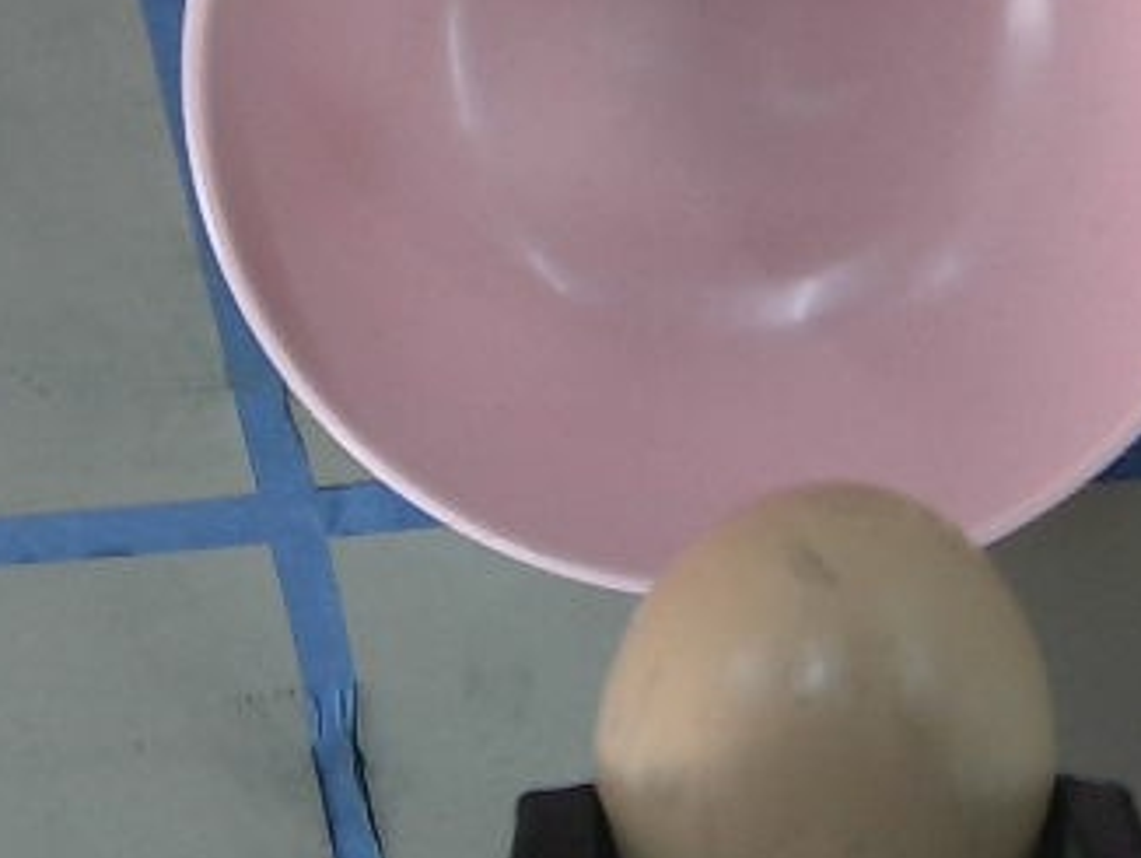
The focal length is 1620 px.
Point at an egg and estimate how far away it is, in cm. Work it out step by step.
Location: (827, 719)
Endpoints: (607, 814), (1056, 743)
Size in pixels = √((1056 − 607)² + (814 − 743)²) = 455 px
Physical size ≈ 4.3 cm
Distance = focal length × physical size / size in pixels = 1620 × 4.3 / 455 = 15.3 cm
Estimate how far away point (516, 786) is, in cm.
30.7
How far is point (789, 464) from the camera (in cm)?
23.4
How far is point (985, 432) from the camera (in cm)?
22.7
